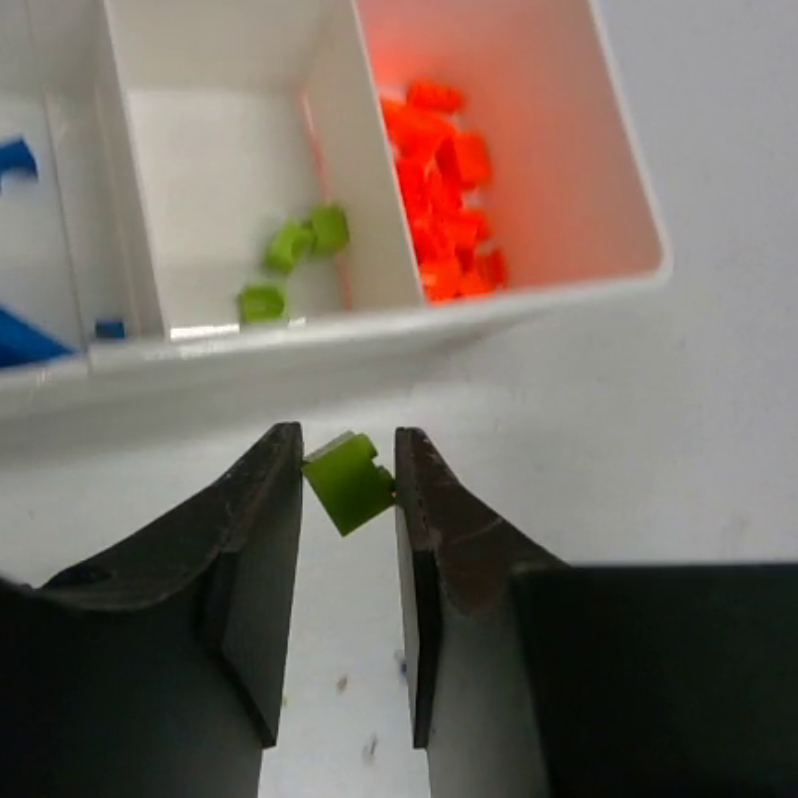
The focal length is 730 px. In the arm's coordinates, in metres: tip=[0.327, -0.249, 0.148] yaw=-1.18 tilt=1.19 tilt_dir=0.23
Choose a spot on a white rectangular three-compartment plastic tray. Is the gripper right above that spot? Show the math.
White rectangular three-compartment plastic tray: pixel (617, 186)
Going straight down, the gripper lands at: (360, 442)
Offset right in the image ~ 0.121 m
Offset up in the image ~ 0.112 m
Image right, in the arm's axes = (cos(yaw), sin(yaw)) = (cos(-1.18), sin(-1.18)) = (0.381, -0.925)
Image up, in the arm's axes = (-sin(yaw), cos(yaw)) = (0.925, 0.381)
Move = offset right * image right + offset up * image up = 0.121 * (0.381, -0.925) + 0.112 * (0.925, 0.381) = (0.150, -0.069) m
Goal = tip + move = (0.327, -0.249) + (0.150, -0.069) = (0.477, -0.318) m
Length of the move = sqrt(0.150**2 + (-0.069)**2) = 0.165 m
Lined up (within 0.02 m)? 0.165 >= 0.02, so no
